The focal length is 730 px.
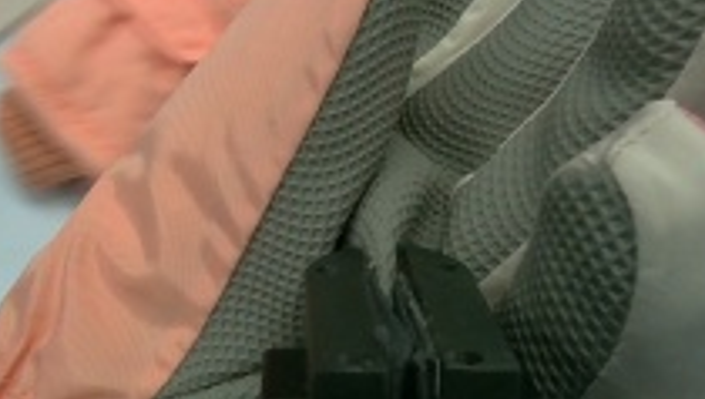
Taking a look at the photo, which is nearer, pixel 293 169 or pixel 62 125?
pixel 293 169

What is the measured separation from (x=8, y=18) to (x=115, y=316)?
246 millimetres

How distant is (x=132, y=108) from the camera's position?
9.85 inches

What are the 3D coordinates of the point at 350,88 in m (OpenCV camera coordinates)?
(0.000, -0.017, 0.117)

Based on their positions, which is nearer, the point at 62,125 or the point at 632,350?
the point at 632,350

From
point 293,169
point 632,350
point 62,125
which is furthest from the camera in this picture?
point 62,125

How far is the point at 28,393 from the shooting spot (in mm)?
168

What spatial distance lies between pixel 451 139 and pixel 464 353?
0.068 metres

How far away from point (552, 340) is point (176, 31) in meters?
0.205

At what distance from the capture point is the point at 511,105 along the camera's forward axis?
0.127m

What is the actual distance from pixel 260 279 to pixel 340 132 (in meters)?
0.030

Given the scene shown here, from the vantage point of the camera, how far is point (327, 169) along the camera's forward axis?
4.79 inches

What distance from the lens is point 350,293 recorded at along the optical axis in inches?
3.65

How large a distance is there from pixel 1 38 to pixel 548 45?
30.4cm

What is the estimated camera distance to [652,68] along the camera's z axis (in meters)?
0.087

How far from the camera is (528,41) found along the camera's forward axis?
0.124 m

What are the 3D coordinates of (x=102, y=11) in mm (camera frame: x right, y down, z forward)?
(-88, -66, 260)

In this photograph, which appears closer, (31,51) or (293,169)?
(293,169)

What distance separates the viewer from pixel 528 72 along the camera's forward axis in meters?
0.124

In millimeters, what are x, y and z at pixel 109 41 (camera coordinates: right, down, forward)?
(-85, -55, 256)

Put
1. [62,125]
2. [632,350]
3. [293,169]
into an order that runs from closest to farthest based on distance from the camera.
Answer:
1. [632,350]
2. [293,169]
3. [62,125]

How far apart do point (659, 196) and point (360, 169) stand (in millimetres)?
56

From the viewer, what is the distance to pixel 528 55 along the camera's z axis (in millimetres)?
124
